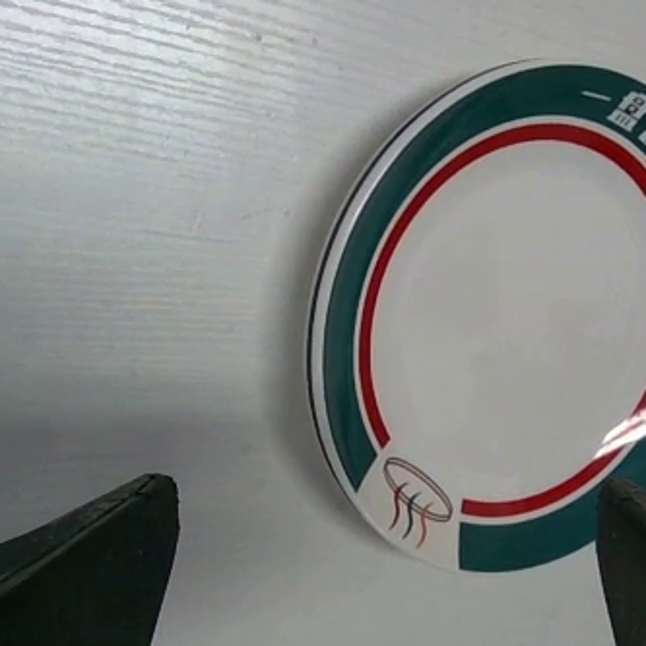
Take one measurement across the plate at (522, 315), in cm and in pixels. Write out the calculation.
True size ≈ 19.2 cm
Edge pixels: (463, 569), (579, 64)
Size in the image = √((579 − 463)² + (569 − 64)²) = 518 px
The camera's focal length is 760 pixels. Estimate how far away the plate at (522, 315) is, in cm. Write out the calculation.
Depth = focal length × true size ÷ size in the image = 760 × 19.2 ÷ 518 = 28.2 cm
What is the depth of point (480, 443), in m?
0.310
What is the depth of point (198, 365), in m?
0.257
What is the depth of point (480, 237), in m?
0.288
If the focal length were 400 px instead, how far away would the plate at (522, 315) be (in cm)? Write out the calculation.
Depth = focal length × true size ÷ size in the image = 400 × 19.2 ÷ 518 = 14.8 cm
